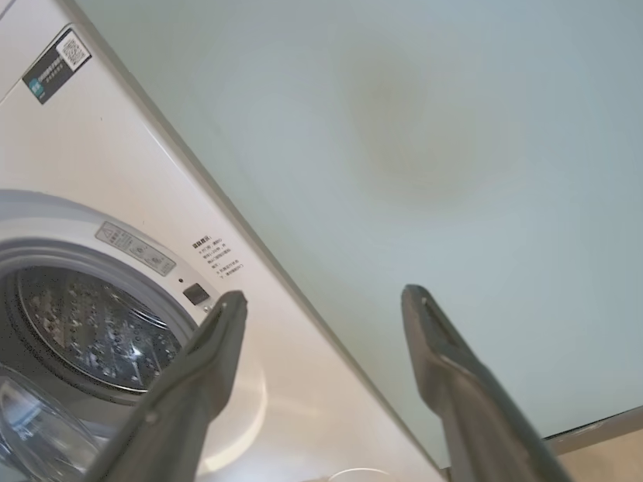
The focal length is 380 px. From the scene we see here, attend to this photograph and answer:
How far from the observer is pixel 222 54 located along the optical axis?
10.99 inches

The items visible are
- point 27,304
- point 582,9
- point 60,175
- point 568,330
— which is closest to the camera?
point 582,9

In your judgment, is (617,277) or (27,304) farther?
(27,304)

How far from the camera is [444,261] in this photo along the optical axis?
1.150 ft

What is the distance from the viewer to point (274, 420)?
465 millimetres

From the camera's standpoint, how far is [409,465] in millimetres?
500

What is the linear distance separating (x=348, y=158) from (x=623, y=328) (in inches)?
13.36

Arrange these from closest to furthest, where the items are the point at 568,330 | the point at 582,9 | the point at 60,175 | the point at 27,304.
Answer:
1. the point at 582,9
2. the point at 60,175
3. the point at 568,330
4. the point at 27,304

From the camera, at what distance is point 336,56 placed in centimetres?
27.5

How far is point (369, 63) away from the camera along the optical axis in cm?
27.6

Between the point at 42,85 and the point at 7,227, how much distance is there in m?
0.165

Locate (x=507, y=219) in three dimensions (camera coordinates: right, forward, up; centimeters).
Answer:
(16.2, 32.8, 1.8)

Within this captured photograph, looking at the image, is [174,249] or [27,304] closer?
[174,249]

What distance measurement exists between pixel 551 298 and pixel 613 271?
0.059 meters

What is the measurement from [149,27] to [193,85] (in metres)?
0.048

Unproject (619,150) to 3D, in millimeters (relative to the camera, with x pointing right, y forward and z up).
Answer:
(237, 293, 72)

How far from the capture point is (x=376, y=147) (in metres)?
0.304

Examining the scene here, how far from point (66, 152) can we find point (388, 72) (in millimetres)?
274

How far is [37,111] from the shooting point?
0.306 m

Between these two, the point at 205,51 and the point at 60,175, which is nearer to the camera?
the point at 205,51

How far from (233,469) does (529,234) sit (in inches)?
19.56

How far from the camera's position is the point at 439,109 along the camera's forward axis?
0.288m

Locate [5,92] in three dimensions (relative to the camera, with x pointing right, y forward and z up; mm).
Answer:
(-259, 304, 122)
